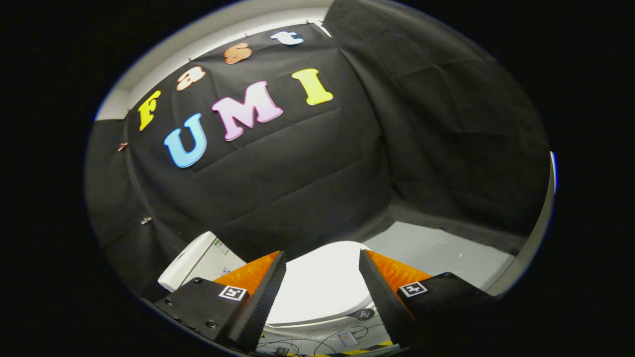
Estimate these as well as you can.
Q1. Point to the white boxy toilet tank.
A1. (198, 258)

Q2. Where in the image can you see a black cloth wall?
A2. (307, 178)

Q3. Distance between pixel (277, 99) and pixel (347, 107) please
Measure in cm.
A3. 41.2

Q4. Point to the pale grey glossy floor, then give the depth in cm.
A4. (436, 253), 61.5 cm

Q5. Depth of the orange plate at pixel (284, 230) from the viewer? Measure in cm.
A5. Can't see any orange plate

